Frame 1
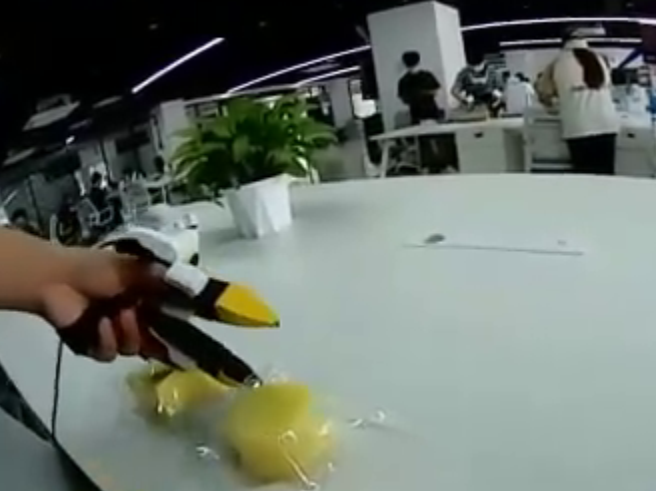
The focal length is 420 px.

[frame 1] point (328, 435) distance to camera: 11.1 inches
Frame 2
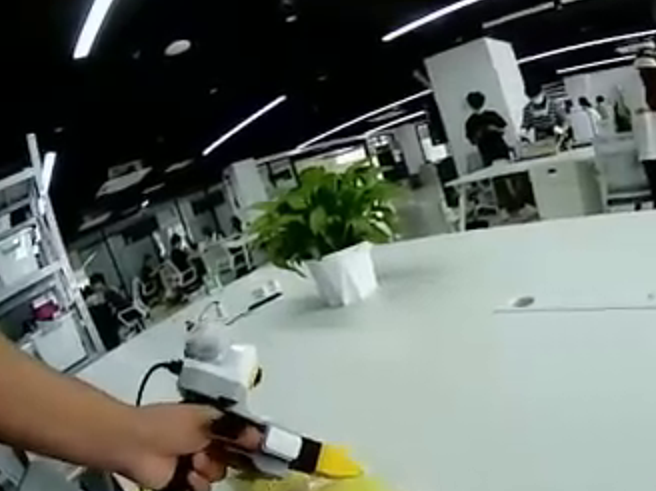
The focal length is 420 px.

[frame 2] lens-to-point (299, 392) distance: 24.3 inches
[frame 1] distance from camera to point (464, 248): 24.8 inches
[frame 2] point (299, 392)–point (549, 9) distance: 222.1 inches
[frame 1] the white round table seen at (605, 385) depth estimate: 10.8 inches
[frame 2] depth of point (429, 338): 24.8 inches
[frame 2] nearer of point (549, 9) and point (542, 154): Point (542, 154)
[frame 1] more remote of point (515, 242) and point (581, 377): Point (515, 242)
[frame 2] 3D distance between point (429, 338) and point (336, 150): 227.5 inches
